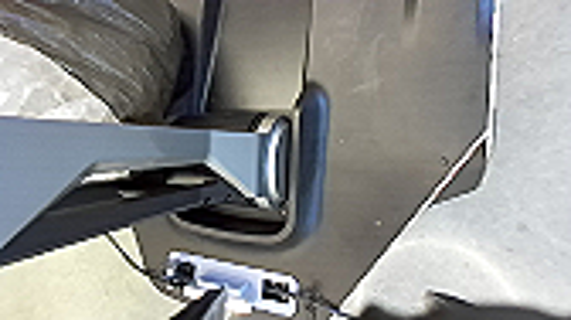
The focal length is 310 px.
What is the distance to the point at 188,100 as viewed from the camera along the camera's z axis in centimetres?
50.0

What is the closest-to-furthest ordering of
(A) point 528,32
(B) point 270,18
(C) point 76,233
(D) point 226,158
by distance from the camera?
(C) point 76,233, (D) point 226,158, (B) point 270,18, (A) point 528,32

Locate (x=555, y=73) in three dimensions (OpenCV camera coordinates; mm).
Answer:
(496, -159, 560)

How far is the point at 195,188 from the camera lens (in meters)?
0.29

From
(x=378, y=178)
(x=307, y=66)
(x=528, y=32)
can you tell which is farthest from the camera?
(x=528, y=32)

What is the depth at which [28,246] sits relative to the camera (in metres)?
0.17

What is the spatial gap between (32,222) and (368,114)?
34.6 cm

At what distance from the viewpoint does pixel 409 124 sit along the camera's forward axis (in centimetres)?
37.7

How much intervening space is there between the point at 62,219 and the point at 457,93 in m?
0.40

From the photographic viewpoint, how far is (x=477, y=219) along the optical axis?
0.62m

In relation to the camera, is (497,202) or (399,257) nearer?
(497,202)

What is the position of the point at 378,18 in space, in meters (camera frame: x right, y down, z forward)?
(0.123, -0.185, 0.402)

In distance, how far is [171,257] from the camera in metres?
0.50

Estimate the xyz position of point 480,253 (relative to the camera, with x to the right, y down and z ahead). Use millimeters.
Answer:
(396, 190, 618)

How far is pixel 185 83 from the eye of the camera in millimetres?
498

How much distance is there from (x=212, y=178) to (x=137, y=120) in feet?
0.40

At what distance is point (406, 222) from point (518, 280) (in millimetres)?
420

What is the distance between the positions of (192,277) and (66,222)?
0.33 m

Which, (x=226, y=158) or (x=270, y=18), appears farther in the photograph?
(x=270, y=18)

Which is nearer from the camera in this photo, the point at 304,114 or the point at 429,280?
the point at 304,114

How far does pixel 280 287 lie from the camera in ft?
1.37

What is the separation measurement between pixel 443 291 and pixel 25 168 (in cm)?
72.3

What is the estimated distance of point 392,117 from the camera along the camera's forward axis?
1.260 feet
